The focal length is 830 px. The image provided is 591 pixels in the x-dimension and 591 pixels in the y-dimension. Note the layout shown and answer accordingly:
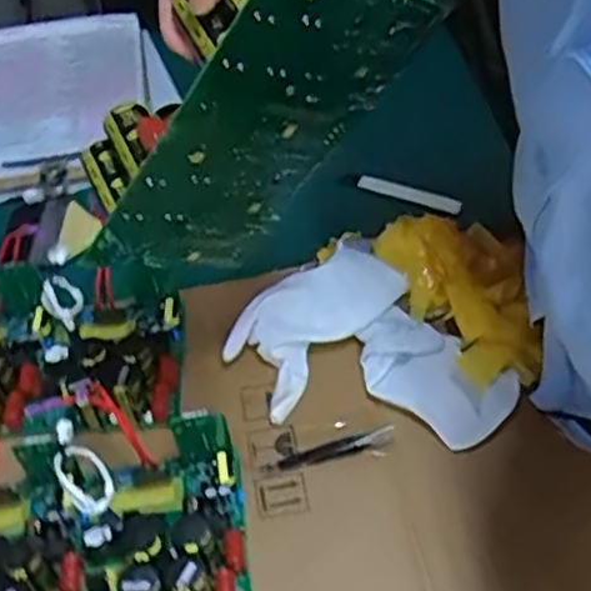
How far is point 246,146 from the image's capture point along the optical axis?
51.2cm

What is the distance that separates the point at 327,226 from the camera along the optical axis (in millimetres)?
900

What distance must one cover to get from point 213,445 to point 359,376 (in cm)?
15.2

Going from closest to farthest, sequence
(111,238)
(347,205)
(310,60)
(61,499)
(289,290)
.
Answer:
1. (310,60)
2. (111,238)
3. (61,499)
4. (289,290)
5. (347,205)

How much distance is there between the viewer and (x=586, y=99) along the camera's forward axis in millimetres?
303

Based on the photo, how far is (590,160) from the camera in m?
0.32

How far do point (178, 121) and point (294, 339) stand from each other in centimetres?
30.4

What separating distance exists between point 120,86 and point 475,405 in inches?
24.96

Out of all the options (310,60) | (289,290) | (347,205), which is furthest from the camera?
(347,205)

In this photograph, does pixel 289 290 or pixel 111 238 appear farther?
pixel 289 290

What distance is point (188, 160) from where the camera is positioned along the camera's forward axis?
19.49 inches

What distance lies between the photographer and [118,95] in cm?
105.6

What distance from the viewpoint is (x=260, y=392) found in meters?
0.72

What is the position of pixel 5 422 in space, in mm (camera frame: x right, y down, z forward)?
(-243, 107, 689)

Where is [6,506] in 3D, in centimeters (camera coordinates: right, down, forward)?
(-22.7, 16.6, 64.7)

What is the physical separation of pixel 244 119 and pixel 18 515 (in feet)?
1.22

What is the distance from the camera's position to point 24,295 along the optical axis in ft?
2.54

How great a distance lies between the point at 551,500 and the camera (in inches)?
26.92

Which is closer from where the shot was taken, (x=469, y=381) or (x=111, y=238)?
(x=111, y=238)

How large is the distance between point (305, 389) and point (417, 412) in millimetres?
98

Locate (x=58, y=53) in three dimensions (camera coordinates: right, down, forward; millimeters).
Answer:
(-308, -315, 1075)

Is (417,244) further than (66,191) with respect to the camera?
No

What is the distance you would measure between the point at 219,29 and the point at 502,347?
38.3cm
